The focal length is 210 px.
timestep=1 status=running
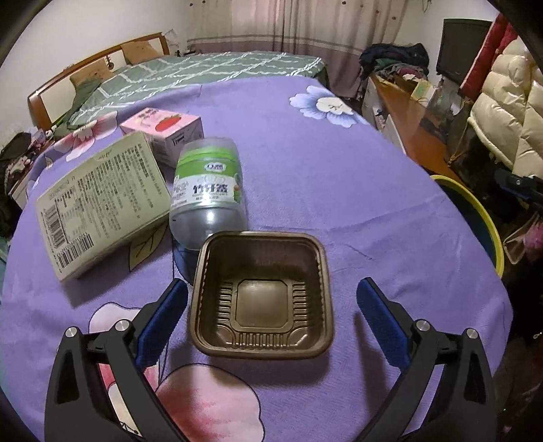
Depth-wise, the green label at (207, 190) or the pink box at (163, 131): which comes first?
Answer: the green label
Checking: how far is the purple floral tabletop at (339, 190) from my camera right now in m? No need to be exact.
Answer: 0.18 metres
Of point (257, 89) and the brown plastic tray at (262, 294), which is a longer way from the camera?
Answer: point (257, 89)
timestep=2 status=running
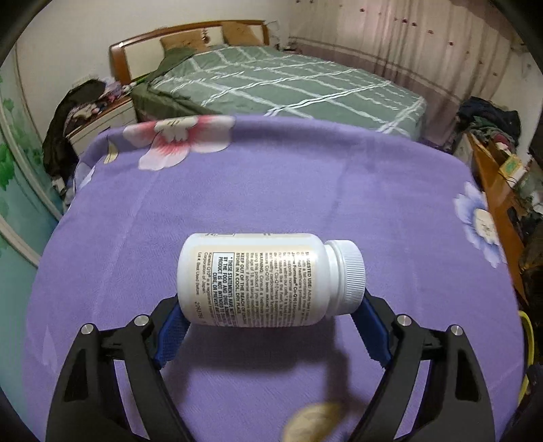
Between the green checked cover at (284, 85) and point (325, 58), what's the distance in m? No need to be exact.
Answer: 2.11 metres
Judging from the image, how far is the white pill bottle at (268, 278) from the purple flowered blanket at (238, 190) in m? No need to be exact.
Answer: 0.12 metres
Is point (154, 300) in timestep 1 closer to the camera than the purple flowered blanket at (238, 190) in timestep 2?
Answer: yes
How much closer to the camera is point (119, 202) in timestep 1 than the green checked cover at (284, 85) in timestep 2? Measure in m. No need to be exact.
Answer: 0.80 metres
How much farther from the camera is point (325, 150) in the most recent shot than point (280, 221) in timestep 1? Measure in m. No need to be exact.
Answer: 0.06 metres
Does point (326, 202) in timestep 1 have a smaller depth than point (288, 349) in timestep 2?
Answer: no
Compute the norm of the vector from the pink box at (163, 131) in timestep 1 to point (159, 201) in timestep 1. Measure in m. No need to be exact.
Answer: 0.09 metres
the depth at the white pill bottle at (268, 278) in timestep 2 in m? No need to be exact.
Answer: 0.08 metres
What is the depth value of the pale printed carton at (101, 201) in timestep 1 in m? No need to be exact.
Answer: 0.11 metres
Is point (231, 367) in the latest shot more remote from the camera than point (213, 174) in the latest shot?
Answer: no
